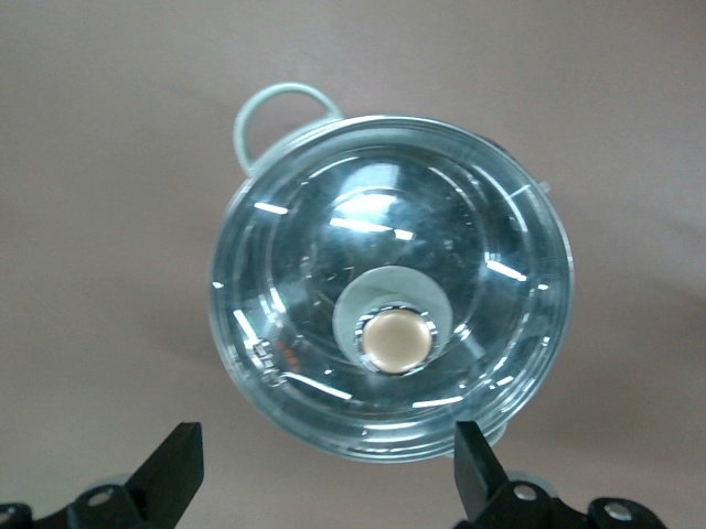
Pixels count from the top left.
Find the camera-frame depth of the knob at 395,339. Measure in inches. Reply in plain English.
9.2 in from the camera.
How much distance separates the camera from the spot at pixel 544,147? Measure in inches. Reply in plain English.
I'd say 15.5 in.
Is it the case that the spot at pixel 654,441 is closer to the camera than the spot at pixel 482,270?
no
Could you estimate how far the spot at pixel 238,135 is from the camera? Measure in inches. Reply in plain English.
Maybe 10.7 in.
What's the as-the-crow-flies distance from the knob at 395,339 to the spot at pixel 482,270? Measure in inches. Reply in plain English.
Estimated: 6.3 in.
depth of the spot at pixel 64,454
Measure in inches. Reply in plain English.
Somewhere near 18.3 in.
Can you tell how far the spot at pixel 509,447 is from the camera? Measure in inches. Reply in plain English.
The camera is 18.9 in from the spot at pixel 509,447.
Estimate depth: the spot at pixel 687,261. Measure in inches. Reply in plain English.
Its depth is about 16.8 in.
